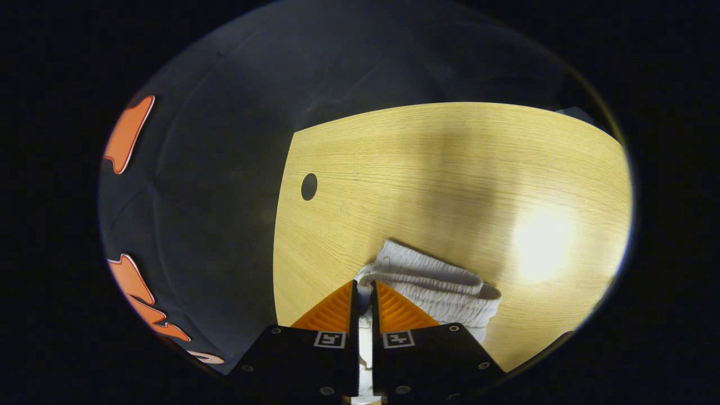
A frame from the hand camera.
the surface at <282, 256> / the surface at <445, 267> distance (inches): 13.6
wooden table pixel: <450, 169>
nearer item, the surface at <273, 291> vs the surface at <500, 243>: surface at <500, 243>
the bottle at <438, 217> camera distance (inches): can't see any bottle
